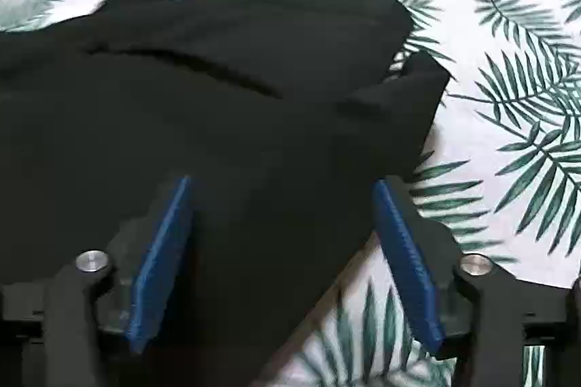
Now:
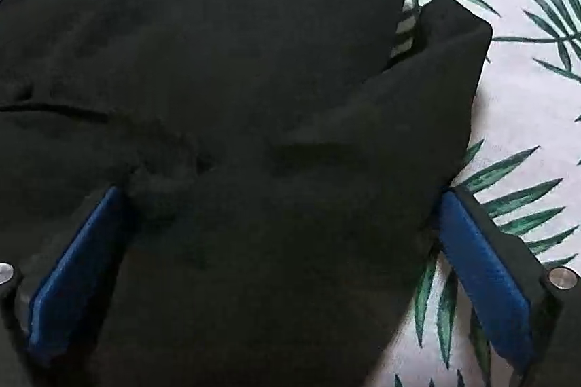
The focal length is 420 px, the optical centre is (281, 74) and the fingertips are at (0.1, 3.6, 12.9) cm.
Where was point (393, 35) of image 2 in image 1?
[385, 72]
